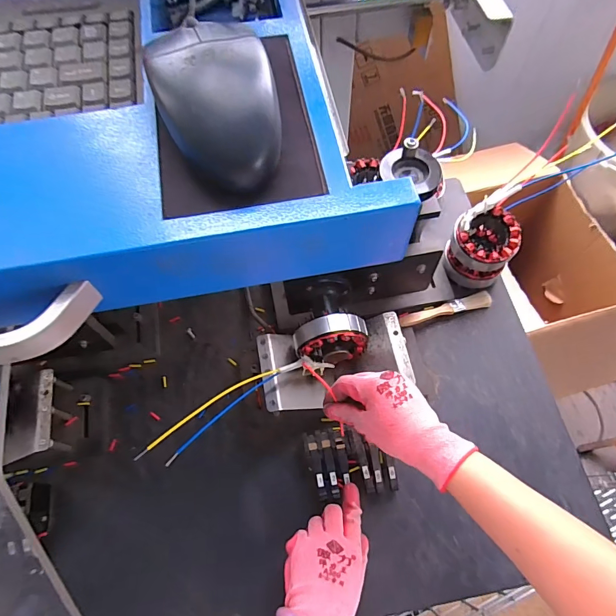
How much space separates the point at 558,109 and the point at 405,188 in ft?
4.827

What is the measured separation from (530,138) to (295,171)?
1.482 metres

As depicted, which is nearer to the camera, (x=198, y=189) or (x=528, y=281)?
(x=198, y=189)

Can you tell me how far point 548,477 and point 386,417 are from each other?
0.898 ft

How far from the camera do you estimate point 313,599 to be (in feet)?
1.103

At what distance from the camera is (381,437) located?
1.199ft

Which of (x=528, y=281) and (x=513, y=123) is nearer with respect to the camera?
(x=528, y=281)

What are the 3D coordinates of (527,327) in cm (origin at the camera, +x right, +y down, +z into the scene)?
(52.8, 5.4, 95.1)

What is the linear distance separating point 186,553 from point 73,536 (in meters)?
0.155

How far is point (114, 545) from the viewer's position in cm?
46.9

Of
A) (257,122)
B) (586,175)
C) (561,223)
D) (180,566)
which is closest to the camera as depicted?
(257,122)

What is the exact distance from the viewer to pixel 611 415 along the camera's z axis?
1.226 metres

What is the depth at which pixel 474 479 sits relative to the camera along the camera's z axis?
314 mm

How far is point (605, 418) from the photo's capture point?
4.033ft

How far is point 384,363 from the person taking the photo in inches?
19.43

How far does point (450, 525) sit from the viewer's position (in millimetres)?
444

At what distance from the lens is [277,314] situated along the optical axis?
57.2cm

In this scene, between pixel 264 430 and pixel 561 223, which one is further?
pixel 561 223

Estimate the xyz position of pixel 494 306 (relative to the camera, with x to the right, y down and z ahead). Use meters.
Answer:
(0.274, 0.003, 0.586)

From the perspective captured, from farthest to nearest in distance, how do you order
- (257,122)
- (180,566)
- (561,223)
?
(561,223), (180,566), (257,122)

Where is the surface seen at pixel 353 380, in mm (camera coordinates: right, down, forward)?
(45, 76, 396)

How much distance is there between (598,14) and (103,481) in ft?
5.211

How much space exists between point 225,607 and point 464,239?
1.792ft
